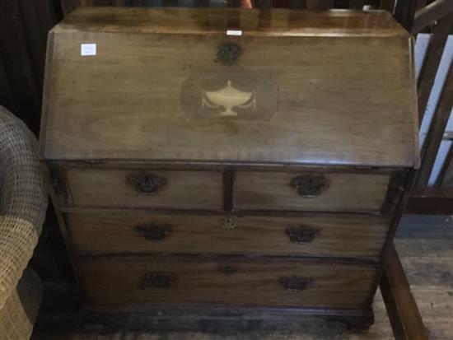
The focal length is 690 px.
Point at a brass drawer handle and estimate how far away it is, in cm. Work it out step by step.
Pixel: (310, 184)
Edges: (290, 184), (329, 184)
Apparent size = 329 - 290 = 39 px
Real size ≈ 10.0 cm
Distance from the camera = focal length × real size / apparent size = 690 × 10.0 / 39 = 176.9 cm
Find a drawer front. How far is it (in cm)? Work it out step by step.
Pixel: (229, 235)
Edges: (71, 233), (385, 235)
Apparent size = √((385 - 71)² + (235 - 233)²) = 314 px
Real size ≈ 88.1 cm
Distance from the camera = focal length × real size / apparent size = 690 × 88.1 / 314 = 193.6 cm
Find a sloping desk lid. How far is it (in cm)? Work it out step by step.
Pixel: (239, 100)
Edges: (44, 86), (413, 90)
Apparent size = √((413 - 44)² + (90 - 86)²) = 369 px
Real size ≈ 94.8 cm
Distance from the camera = focal length × real size / apparent size = 690 × 94.8 / 369 = 177.3 cm
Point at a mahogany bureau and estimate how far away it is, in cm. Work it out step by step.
Pixel: (228, 156)
Edges: (40, 149), (416, 165)
Apparent size = √((416 - 40)² + (165 - 149)²) = 376 px
Real size ≈ 97.6 cm
Distance from the camera = focal length × real size / apparent size = 690 × 97.6 / 376 = 179.1 cm
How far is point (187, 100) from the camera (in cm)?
177.8
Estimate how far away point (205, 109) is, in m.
1.773
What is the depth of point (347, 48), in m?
1.798
